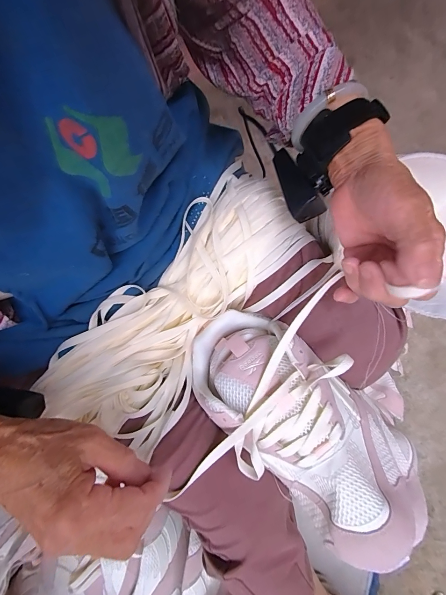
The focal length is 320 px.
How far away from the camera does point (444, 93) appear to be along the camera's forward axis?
88.2 centimetres

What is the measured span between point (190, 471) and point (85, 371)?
134mm

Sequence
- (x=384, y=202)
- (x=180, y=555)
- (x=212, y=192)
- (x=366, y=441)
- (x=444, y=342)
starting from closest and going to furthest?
1. (x=384, y=202)
2. (x=366, y=441)
3. (x=212, y=192)
4. (x=180, y=555)
5. (x=444, y=342)

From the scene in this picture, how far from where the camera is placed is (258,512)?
29.1cm

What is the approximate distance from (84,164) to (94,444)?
193 mm

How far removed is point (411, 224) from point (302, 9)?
0.642 ft

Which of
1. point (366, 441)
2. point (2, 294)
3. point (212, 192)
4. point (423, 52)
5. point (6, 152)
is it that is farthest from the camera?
point (423, 52)

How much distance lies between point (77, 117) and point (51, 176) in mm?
51

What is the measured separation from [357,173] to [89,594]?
0.617m

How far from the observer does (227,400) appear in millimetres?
283

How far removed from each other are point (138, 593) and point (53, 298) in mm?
417

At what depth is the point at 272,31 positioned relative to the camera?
254mm

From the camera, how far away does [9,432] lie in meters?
0.205

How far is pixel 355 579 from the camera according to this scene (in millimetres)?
566

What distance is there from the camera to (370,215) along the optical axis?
22.5 centimetres

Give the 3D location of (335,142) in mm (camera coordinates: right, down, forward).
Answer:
(88, -121, 247)

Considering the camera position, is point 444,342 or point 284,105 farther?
point 444,342

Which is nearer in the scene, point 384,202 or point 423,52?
point 384,202

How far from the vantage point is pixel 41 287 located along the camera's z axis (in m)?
0.260

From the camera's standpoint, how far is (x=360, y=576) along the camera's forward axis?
567 millimetres

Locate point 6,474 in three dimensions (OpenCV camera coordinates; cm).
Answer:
(-13.3, 10.8, 19.3)

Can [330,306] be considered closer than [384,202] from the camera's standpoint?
No

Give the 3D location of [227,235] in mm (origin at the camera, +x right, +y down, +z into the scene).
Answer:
(5, -62, 320)
